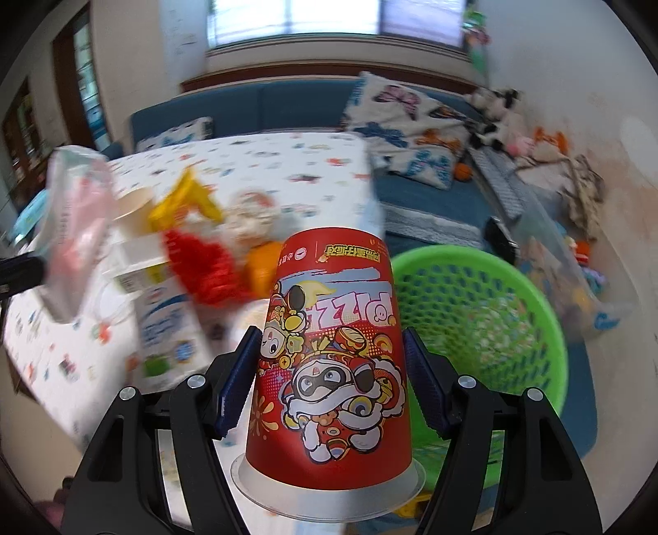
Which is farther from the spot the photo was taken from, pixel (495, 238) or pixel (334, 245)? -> pixel (495, 238)
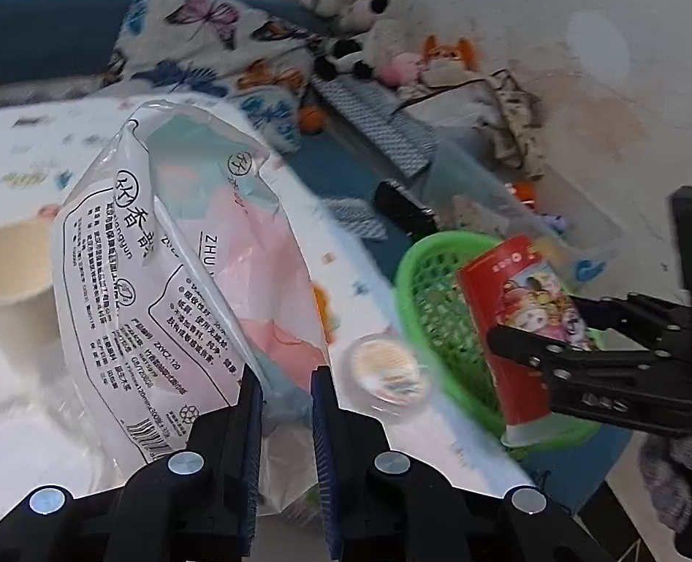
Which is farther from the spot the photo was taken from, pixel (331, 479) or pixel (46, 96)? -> pixel (46, 96)
